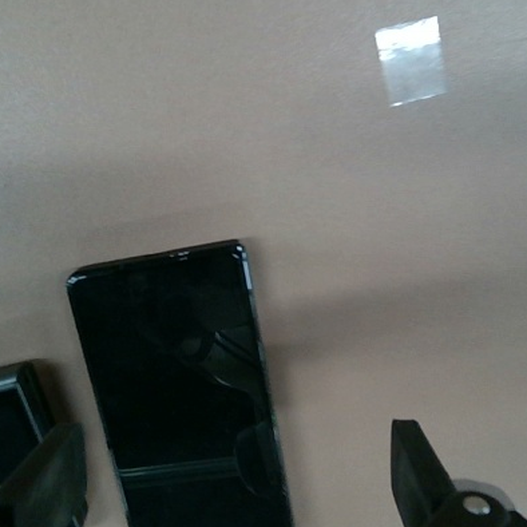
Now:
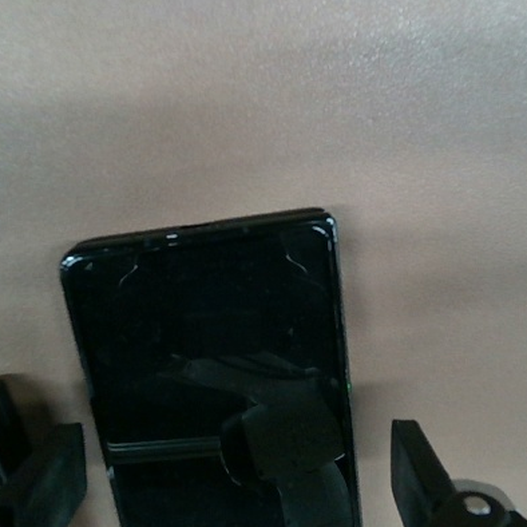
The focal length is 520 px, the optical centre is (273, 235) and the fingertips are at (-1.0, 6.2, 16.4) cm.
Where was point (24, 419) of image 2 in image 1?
[46, 393]
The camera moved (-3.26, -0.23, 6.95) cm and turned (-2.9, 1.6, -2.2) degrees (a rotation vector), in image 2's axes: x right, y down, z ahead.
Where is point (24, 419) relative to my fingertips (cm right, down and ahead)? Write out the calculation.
Match in image 1: (46, 393)
Lens distortion: small
Corrected for the turn = (46, 393) rotated by (2.9, -1.6, 2.2) degrees = (26, 357)
Disparity in y = 357 − 419 = -62 px
Pixels from centre = 357 − 235 = 122 px
Depth = (focal length × move down − pixels from centre × move ahead) ÷ disparity = (520 × (-0.23) − 122 × 6.95) ÷ (-62) = (-119.6 − 847.9) ÷ (-62) = -967.5 ÷ (-62) = 15.6 cm
Right of the camera = (x − centre x) × depth ÷ focal length = (24 − 273) × 15.6 ÷ 520 = -7.5 cm
Down from the camera = (y − centre y) × depth ÷ focal length = (419 − 235) × 15.6 ÷ 520 = 5.5 cm
From the fingertips = (right, down, depth) − fingertips = (-7.5, 5.5, 15.6) − (-1.0, 6.2, 16.4) = (-6.5, -0.7, -0.8) cm
Would the fingertips close on that exact spot? no
